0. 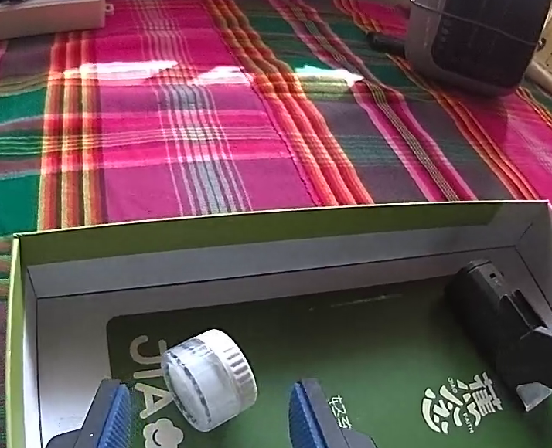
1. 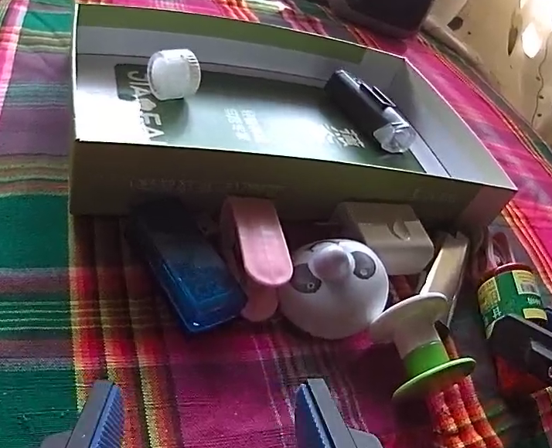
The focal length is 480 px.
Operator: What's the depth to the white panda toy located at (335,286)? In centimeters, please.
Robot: 17.1 centimeters
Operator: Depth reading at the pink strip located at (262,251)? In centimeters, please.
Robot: 16.5 centimeters
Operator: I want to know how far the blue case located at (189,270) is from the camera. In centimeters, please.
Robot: 15.7 centimeters
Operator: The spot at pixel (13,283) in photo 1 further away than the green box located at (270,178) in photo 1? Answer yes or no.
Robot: No
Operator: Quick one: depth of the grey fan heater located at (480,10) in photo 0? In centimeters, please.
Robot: 31.8 centimeters
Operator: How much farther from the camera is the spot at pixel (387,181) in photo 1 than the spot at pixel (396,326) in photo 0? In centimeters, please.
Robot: 2.9 centimeters
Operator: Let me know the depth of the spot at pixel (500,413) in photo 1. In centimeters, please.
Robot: 18.0 centimeters
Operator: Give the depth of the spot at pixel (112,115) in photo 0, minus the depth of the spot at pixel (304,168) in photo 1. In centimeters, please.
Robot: 4.9 centimeters
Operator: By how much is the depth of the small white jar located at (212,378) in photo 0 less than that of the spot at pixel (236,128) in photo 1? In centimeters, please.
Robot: 12.5 centimeters
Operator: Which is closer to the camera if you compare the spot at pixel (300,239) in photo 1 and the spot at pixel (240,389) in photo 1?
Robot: The spot at pixel (240,389) in photo 1
